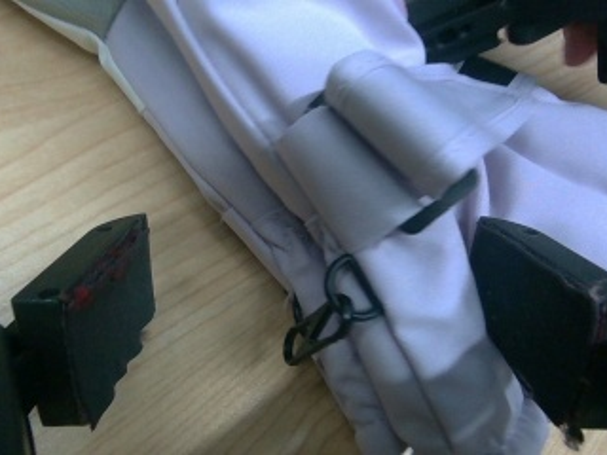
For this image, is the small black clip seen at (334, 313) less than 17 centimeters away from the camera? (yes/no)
Yes.
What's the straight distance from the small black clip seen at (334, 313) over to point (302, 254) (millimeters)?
14 millimeters.
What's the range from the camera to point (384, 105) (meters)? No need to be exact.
0.07 meters.
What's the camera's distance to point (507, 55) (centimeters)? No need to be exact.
23 centimeters.
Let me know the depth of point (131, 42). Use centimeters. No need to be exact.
9 centimeters.
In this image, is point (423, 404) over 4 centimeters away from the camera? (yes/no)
Yes.
